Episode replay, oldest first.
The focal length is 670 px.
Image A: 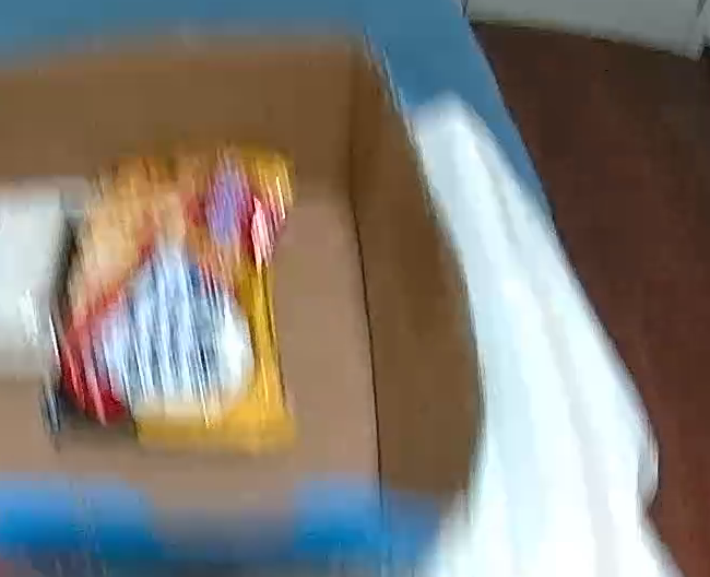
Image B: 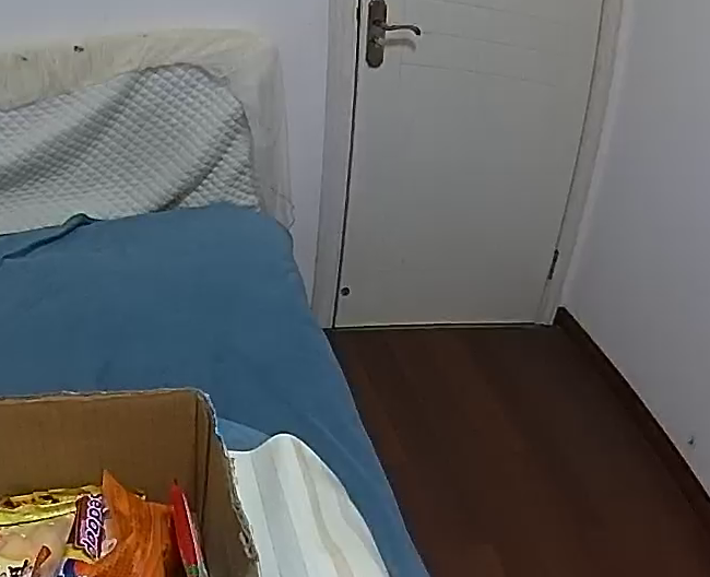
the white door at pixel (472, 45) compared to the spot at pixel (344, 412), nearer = The spot at pixel (344, 412)
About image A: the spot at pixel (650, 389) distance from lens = 119.1 cm
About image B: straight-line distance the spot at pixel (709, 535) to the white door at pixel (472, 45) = 137.4 cm
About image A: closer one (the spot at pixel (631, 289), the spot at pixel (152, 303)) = The spot at pixel (152, 303)
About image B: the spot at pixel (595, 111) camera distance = 190.3 cm
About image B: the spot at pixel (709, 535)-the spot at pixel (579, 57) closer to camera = The spot at pixel (709, 535)
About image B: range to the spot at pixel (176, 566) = 38.2 cm
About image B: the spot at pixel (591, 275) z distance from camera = 210.0 cm
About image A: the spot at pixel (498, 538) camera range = 25.8 cm
